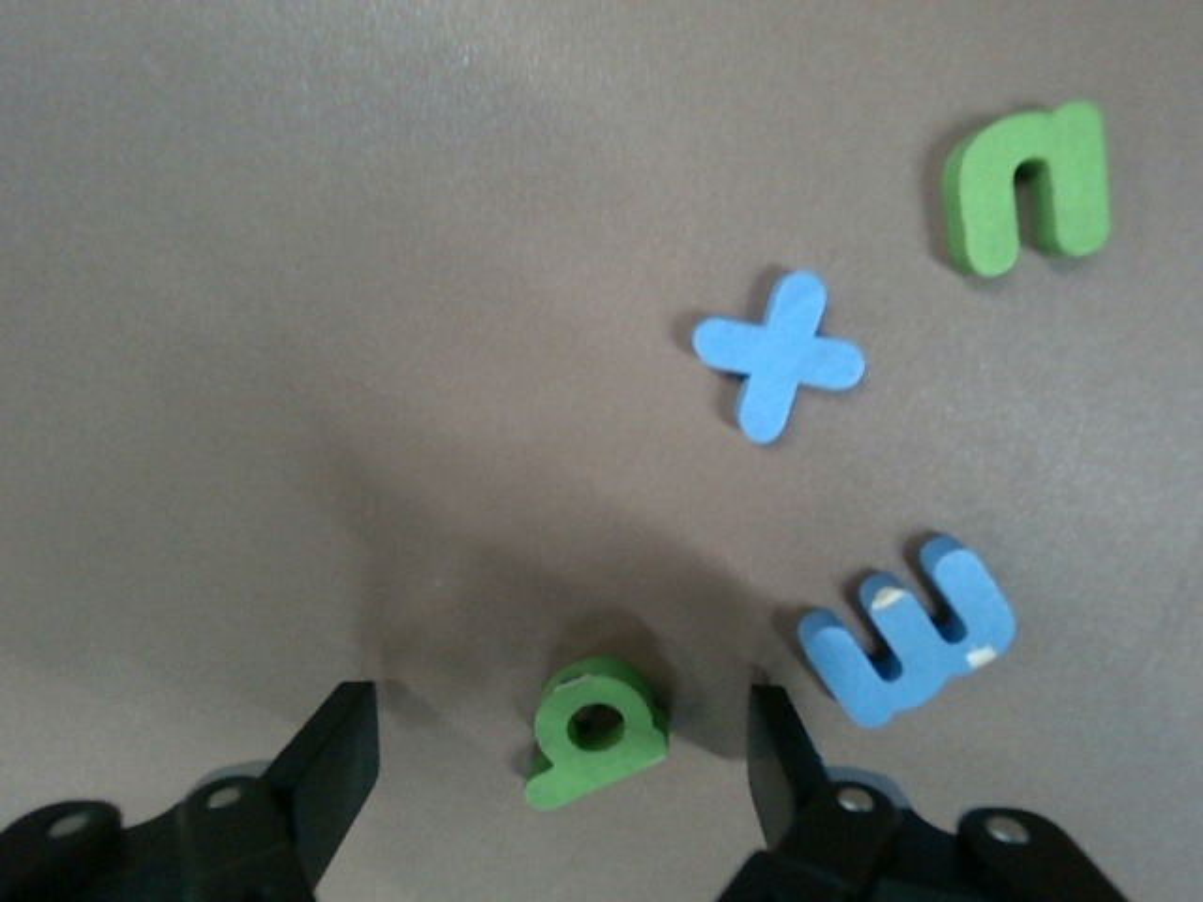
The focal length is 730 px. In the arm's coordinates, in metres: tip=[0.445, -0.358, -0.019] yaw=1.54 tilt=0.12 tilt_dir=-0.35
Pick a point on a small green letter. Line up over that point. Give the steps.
Small green letter: at (598, 733)
Spot straight below the gripper: (561, 734)
Offset right in the picture ≈ 0.010 m
Offset up in the picture ≈ 0.008 m
Picture right, in the arm's axes = (cos(yaw), sin(yaw)) = (cos(1.54), sin(1.54)) = (0.031, 1.000)
Picture up, in the arm's axes = (-sin(yaw), cos(yaw)) = (-1.000, 0.031)
Move = offset right × picture right + offset up × picture up = 0.010 × (0.031, 1.000) + 0.008 × (-1.000, 0.031) = (-0.008, 0.010) m
Goal = tip + move = (0.445, -0.358) + (-0.008, 0.010) = (0.437, -0.348) m
Distance to move = √((-0.008)² + 0.010²) = 0.013 m
Already lined up (within 0.02 m)? 0.013 < 0.02, so yes
